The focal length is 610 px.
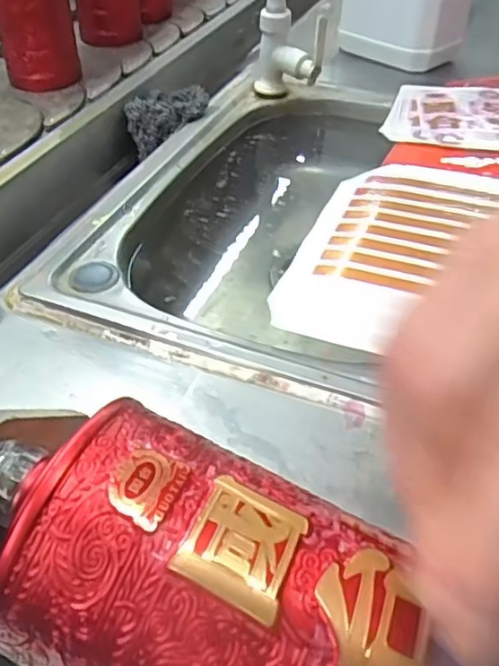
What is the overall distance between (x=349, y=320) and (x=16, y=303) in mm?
248

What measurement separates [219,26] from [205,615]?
0.82m

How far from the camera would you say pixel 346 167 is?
693 millimetres

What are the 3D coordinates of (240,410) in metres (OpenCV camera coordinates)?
(-0.006, 0.048, 0.384)

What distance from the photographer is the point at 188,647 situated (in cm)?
15.6

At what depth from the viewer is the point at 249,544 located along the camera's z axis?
0.17 metres

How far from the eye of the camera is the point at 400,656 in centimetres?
15.6

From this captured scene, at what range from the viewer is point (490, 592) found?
0.12m

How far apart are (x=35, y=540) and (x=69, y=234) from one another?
38.8cm

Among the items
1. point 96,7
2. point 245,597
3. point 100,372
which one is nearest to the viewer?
point 245,597

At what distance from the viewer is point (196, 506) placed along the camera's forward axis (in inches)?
6.73

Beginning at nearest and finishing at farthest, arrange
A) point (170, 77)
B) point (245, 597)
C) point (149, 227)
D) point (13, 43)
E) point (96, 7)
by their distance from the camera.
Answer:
point (245, 597) < point (149, 227) < point (13, 43) < point (96, 7) < point (170, 77)

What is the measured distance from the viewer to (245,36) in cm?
87.5

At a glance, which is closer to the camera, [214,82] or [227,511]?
[227,511]

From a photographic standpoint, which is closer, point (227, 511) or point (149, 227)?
point (227, 511)

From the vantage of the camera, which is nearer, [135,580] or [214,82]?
[135,580]

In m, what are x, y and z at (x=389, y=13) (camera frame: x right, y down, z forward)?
(0.206, -0.471, 0.879)

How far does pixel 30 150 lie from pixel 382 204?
32.3 centimetres

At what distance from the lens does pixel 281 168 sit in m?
0.66

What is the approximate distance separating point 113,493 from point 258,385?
0.23 metres

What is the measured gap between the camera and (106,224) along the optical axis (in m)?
0.52

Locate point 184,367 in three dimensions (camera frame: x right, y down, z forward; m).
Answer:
(-0.044, 0.023, 0.410)

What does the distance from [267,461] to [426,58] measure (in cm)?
63.2
